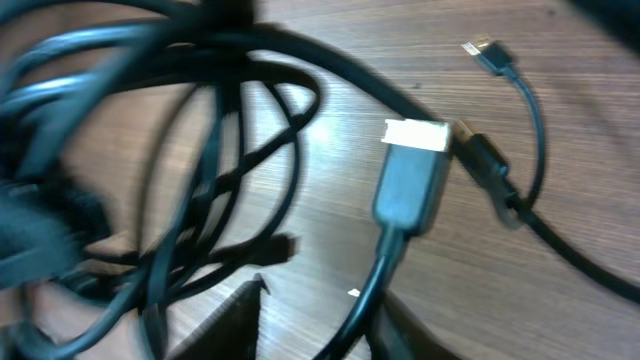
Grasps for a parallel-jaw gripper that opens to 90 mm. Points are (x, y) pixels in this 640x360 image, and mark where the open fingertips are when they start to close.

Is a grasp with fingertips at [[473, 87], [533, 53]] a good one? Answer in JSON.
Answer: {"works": true}

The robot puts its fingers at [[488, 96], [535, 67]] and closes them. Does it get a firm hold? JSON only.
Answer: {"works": true}

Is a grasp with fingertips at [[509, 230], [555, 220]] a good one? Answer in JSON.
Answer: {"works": true}

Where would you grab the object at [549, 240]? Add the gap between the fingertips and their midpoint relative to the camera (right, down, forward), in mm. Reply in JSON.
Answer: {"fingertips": [[515, 246], [556, 206]], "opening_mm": 44, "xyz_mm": [174, 38, 255]}

